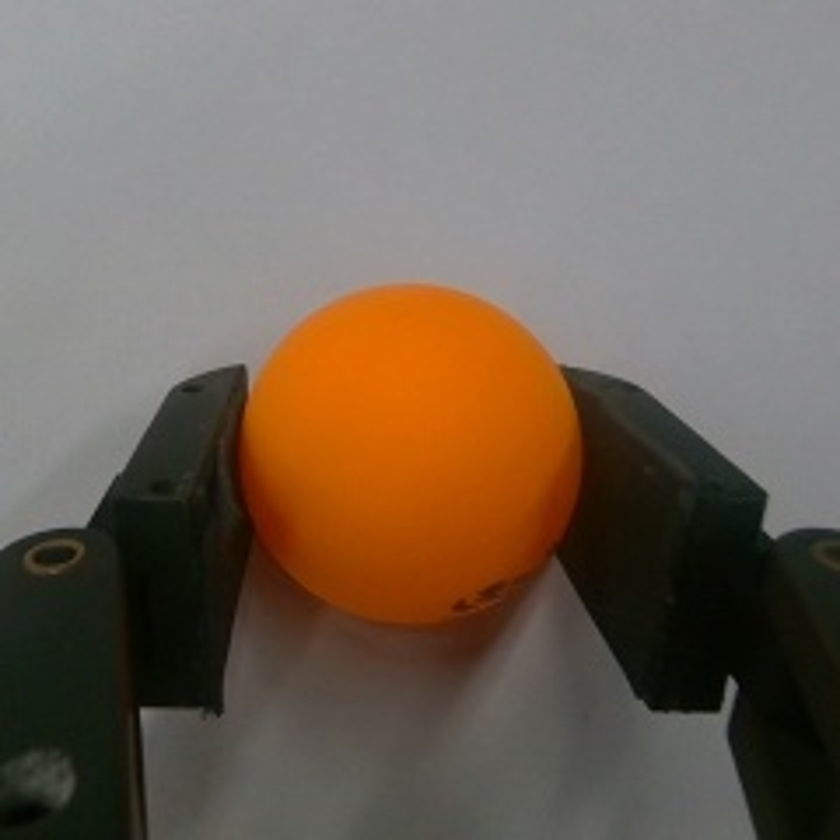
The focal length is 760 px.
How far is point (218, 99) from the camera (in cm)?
14.1
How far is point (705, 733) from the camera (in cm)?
9.9
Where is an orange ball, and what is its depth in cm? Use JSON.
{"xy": [411, 421], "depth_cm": 8.1}
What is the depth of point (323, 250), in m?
0.128
